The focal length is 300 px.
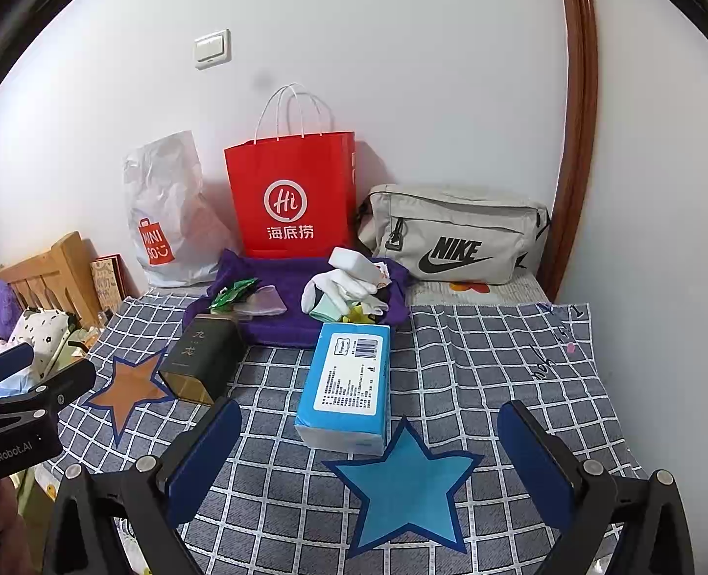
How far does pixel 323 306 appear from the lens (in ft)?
1.578

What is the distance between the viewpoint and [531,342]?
41.8 centimetres

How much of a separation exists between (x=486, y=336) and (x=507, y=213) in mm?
250

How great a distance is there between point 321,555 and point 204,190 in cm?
74.9

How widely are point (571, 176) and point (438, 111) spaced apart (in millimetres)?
334

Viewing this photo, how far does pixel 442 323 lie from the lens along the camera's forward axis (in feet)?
1.513

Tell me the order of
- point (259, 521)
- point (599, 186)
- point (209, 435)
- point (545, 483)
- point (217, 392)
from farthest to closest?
point (599, 186), point (217, 392), point (259, 521), point (209, 435), point (545, 483)

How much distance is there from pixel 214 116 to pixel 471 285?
0.674 meters

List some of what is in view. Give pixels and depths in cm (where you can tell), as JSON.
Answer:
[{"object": "purple towel", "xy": [291, 319]}, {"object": "tissue pack", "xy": [347, 387], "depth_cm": 30.6}]

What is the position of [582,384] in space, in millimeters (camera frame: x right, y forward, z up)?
(331, 328, -134)

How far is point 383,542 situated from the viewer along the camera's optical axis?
204mm

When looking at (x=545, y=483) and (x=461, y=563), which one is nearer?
(x=545, y=483)

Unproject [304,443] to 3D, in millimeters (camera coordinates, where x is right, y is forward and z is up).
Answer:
(-59, 306, -175)

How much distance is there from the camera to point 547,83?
1.466 ft

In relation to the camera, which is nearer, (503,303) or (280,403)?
(280,403)

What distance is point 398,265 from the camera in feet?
1.809

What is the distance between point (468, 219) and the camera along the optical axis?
0.520 meters

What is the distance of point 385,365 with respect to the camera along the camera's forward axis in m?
0.332
